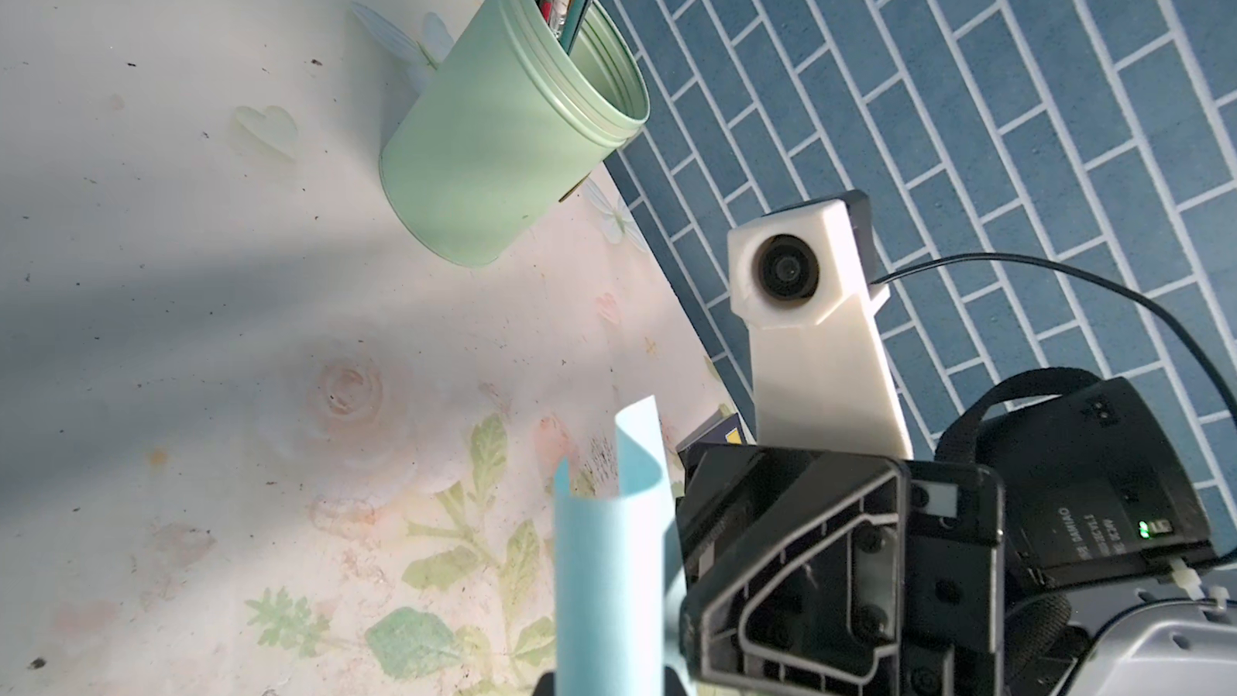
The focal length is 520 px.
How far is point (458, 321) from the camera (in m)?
0.36
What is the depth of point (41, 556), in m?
0.18
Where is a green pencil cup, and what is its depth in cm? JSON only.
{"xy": [519, 116], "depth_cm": 28.8}
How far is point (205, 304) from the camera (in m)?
0.24
